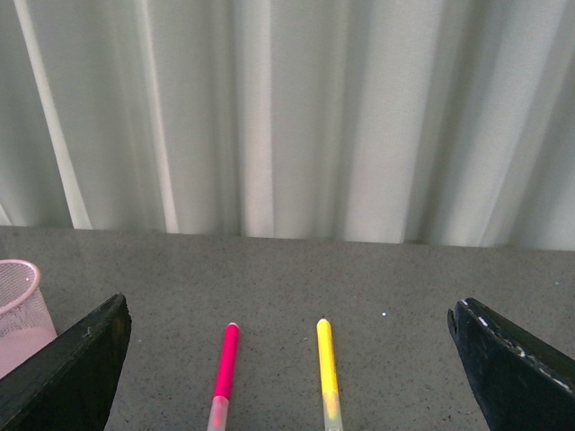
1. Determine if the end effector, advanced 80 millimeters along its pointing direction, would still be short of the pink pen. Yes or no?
Yes
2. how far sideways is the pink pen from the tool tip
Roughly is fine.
Left by 37 millimeters
